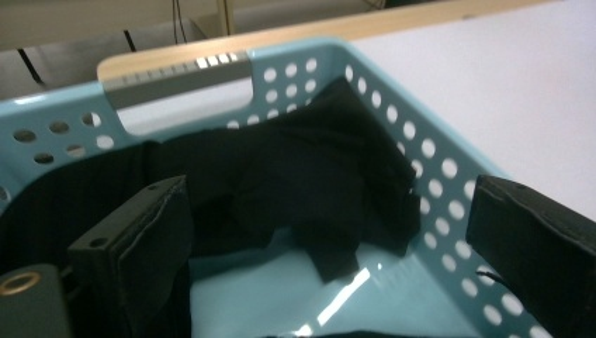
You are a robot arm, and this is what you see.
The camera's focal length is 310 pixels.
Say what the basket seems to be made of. The basket seems to be made of plastic.
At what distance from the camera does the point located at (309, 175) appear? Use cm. 17.0 centimeters.
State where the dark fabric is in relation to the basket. The dark fabric is in the basket.
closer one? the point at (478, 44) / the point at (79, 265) The point at (79, 265).
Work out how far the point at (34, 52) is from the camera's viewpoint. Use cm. 146.4 centimeters.
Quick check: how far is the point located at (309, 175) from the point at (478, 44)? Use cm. 36.1 centimeters.
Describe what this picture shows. A light blue basket with round holes in its sides holds dark fabric and sits on a pale tabletop with a wooden edge, with dark gripper fingers visible at the left and right.
